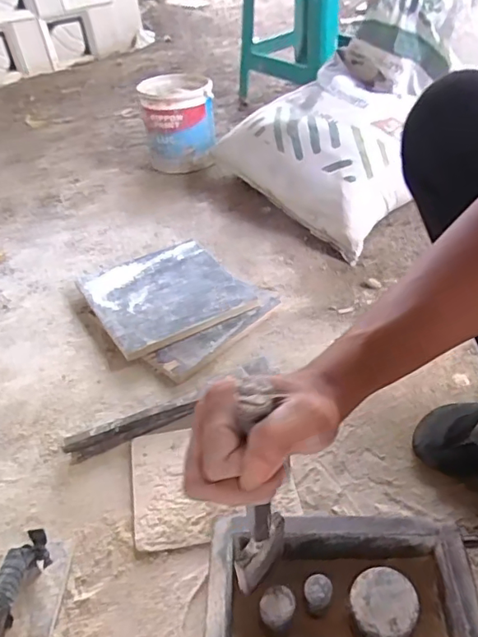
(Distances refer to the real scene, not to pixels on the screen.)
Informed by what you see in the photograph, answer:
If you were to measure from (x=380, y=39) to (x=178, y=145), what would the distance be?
52.3cm

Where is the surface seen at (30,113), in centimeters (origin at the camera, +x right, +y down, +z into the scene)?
(-63.9, -62.8, 166.2)

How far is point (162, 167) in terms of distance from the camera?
4.392 feet

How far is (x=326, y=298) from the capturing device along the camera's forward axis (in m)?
0.96

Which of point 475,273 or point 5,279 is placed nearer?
point 475,273

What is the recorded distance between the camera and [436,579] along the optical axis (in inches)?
20.10

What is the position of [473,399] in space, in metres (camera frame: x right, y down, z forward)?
(0.339, 0.118, 0.757)

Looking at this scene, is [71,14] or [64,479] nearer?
[64,479]

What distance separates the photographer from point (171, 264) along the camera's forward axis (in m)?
1.01

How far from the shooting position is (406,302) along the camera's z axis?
14.33 inches

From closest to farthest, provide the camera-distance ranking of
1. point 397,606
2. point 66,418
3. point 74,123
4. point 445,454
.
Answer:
1. point 397,606
2. point 445,454
3. point 66,418
4. point 74,123

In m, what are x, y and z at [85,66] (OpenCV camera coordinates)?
(-0.572, -0.938, 2.016)

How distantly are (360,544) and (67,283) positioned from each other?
2.382 ft

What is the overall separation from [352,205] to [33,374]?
623 millimetres

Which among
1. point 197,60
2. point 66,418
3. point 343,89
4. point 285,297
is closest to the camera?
point 66,418

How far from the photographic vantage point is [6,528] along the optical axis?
65.4 cm

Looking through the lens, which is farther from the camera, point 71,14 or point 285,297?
point 71,14

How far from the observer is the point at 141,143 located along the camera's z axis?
1.50 meters

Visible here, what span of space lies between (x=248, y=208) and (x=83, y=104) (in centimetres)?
88.7

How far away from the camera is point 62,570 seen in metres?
0.60

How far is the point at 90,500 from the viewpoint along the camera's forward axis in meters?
0.68

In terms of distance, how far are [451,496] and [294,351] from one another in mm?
318

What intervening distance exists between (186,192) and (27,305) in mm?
489
